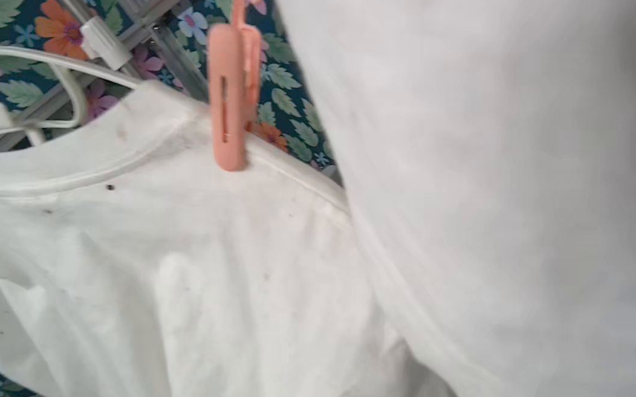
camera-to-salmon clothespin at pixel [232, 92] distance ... 185 mm
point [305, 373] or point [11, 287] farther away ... point [11, 287]
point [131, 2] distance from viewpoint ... 809 mm
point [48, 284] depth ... 274 mm
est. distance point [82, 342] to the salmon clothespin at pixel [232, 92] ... 222 mm
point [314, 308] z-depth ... 201 mm
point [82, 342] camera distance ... 287 mm
